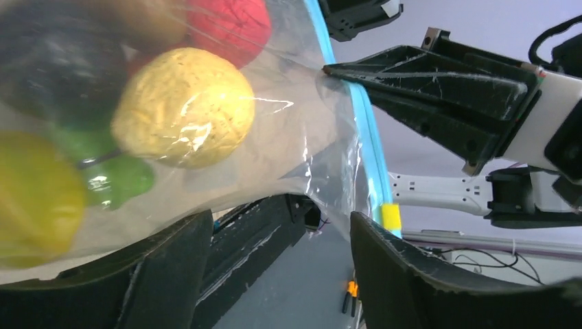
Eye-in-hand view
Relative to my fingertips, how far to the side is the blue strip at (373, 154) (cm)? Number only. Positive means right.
5.9
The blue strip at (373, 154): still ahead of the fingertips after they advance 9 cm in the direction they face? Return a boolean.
False
